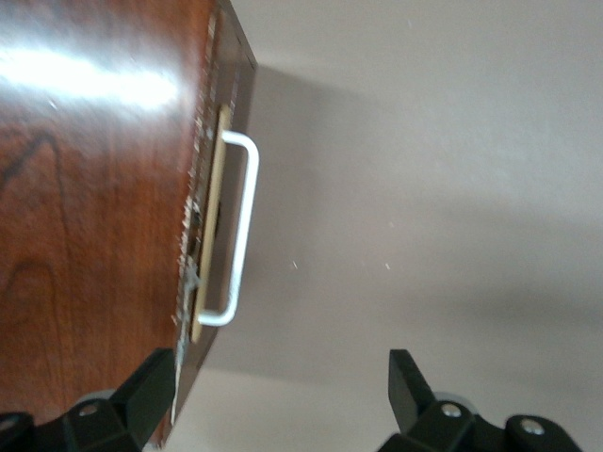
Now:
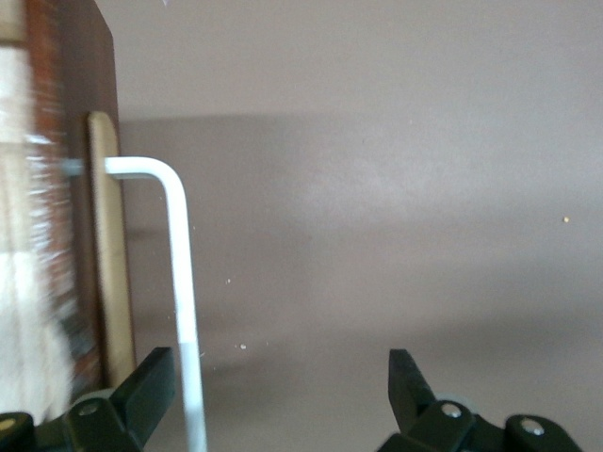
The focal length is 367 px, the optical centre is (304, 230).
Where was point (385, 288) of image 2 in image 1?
[483, 257]
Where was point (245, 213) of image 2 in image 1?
[414, 185]
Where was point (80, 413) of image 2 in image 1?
on the gripper
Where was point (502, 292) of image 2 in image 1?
[557, 282]
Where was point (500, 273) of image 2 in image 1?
[562, 270]
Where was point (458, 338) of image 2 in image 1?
[516, 300]
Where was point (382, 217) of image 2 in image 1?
[498, 212]
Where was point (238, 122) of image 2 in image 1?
[429, 124]
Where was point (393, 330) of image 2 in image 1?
[478, 283]
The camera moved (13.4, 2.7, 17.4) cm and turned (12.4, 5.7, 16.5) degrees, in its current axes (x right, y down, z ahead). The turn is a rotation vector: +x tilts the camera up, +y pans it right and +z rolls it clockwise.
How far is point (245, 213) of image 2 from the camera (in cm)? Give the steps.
Same point in image 1: (414, 185)
Lens distortion: small
Corrected for the turn = (414, 185) rotated by (-12.4, -5.7, -16.5) degrees = (369, 241)
Disparity in x = 369 − 245 = 124 px
Pixels from centre = 369 − 304 = 65 px
Depth = (focal length × move right − pixels from centre × move ahead) / disparity = (367 × 13.4 − 65 × 17.4) / 124 = (4917.8 − 1131) / 124 = 3786.8 / 124 = 30.5 cm
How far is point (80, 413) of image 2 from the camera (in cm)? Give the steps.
Same point in image 1: it moves with the camera, so can't triangulate
Estimated depth ≈ 10.1 cm
